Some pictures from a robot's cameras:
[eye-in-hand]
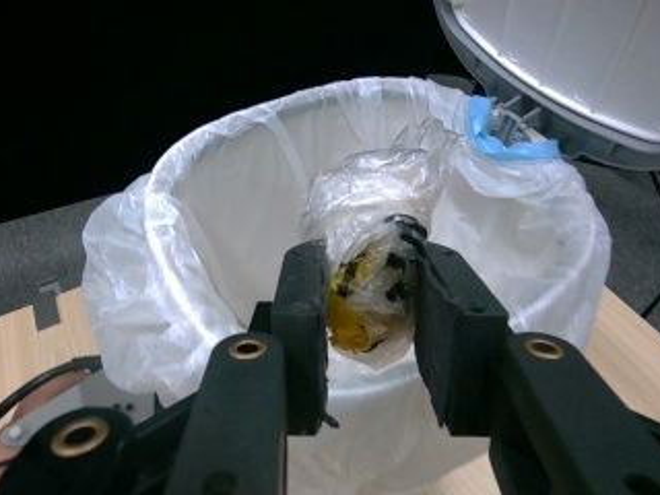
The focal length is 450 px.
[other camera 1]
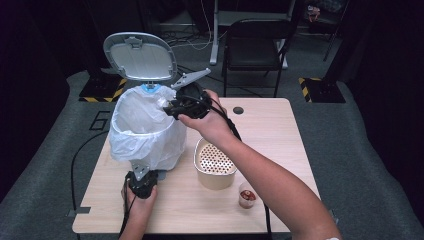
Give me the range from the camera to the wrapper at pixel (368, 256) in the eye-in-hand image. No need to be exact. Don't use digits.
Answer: Ninety-eight millimetres.
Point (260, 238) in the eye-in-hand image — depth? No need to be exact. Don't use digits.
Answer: Three hundred thirty-six millimetres.
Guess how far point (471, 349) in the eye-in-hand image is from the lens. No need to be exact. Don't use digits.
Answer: Seventy-four millimetres.
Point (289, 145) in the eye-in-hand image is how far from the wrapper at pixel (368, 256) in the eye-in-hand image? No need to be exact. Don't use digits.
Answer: Two hundred one millimetres.
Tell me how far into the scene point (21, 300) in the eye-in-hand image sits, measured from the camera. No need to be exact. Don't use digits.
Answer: One thousand one hundred ninety-nine millimetres.
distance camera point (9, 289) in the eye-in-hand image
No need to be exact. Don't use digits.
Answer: One thousand two hundred seventeen millimetres.
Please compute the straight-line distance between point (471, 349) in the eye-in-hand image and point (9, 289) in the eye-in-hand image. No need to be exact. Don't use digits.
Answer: One thousand four hundred sixty millimetres.
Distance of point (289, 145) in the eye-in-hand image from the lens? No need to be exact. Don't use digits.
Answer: Two hundred eighty-five millimetres.
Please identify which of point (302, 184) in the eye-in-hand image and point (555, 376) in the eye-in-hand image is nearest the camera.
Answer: Point (555, 376) in the eye-in-hand image.
